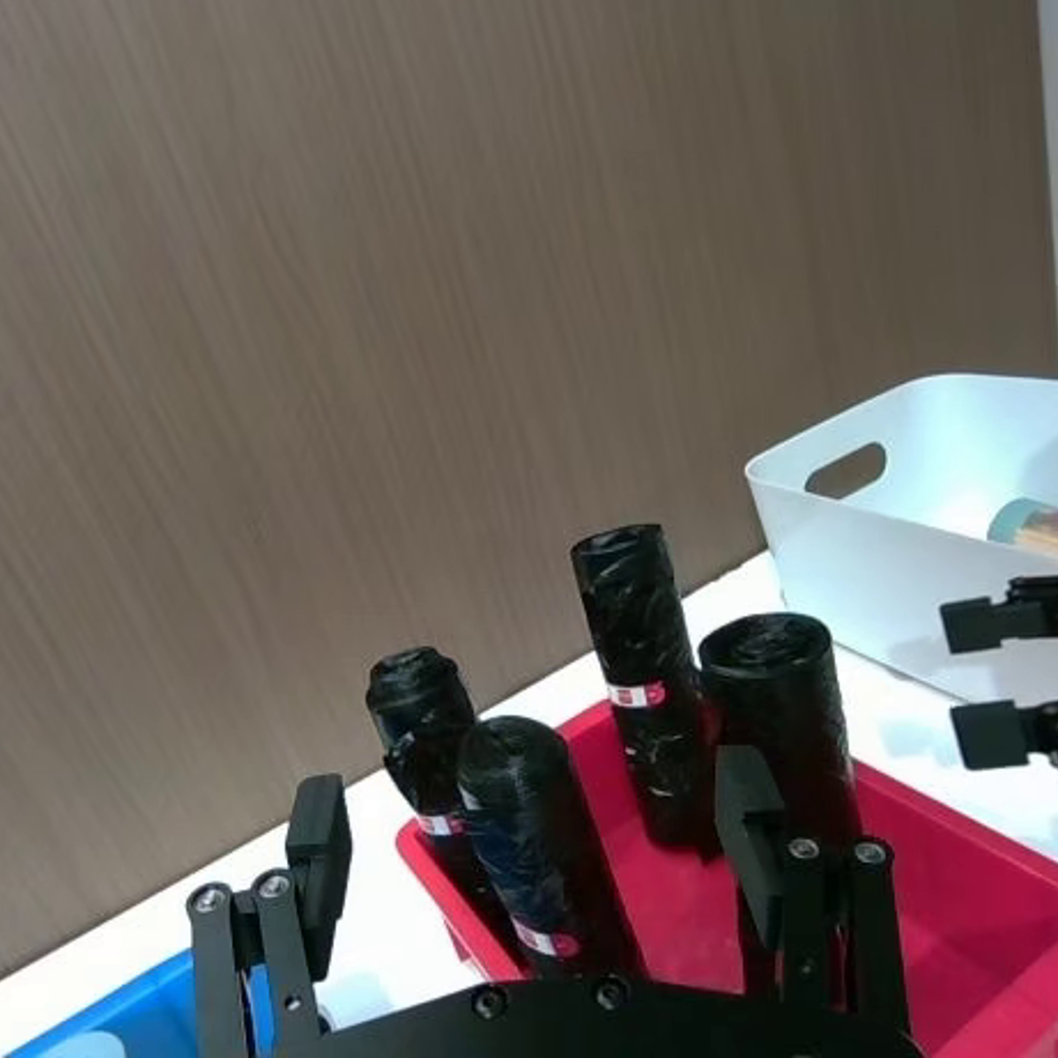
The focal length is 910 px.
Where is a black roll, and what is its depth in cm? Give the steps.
Position in the image: (532, 829)
Endpoints: (488, 873), (597, 835)
Apparent size = sqrt((597 - 488)**2 + (873 - 835)**2) = 115 px
Real size ~ 4.1 cm
Depth = focal length * real size / apparent size = 910 * 4.1 / 115 = 32.4 cm
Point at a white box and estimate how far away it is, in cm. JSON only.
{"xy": [870, 562], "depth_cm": 51.5}
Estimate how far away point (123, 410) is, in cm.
50.5
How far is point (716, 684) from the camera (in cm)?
32.0
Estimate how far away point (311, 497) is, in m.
0.562
